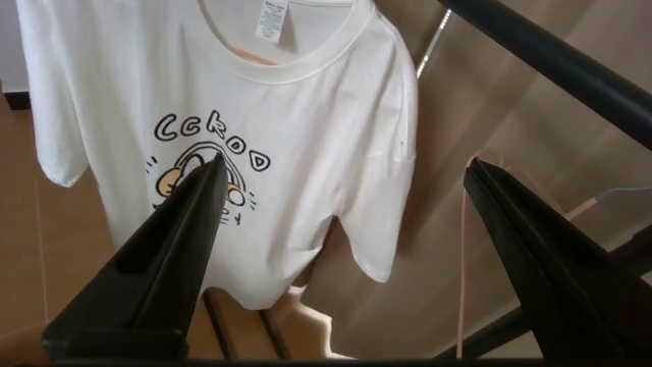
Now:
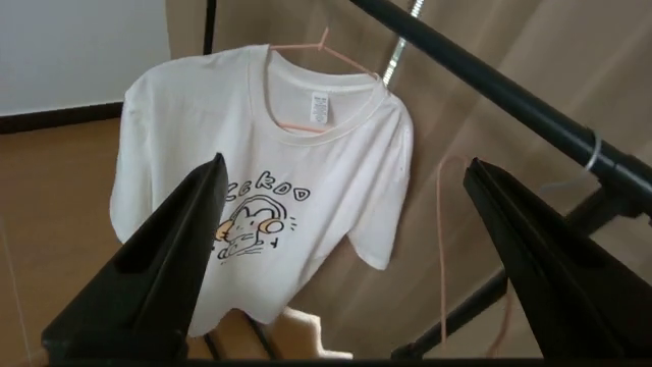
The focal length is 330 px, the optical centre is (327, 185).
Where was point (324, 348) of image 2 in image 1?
[332, 350]
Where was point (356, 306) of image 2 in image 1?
[369, 310]
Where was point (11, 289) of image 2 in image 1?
[39, 254]
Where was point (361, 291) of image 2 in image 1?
[375, 295]
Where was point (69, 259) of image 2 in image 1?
[94, 232]
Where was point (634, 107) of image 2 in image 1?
out of view
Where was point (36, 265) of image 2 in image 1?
[63, 235]
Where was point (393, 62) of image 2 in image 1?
[429, 48]
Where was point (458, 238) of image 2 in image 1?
[487, 249]
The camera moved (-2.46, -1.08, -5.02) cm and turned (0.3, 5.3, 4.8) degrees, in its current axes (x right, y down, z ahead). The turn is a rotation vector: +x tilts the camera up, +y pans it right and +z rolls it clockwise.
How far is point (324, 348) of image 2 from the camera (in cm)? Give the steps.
In image 1: (332, 350)
Lens distortion: small
With the camera's turn undone = (332, 350) rotated by (-0.3, -5.3, -4.8) degrees = (315, 353)
Shift in x = 315 - 324 = -9 px, too small to triangulate
Depth by eye: about 126.6 cm
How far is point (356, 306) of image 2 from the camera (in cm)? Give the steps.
In image 1: (369, 310)
Lens distortion: small
With the camera's turn undone = (369, 310) rotated by (-0.3, -5.3, -4.8) degrees = (349, 308)
Shift in x = 349 - 356 = -7 px, too small to triangulate
Depth by eye: about 103.8 cm
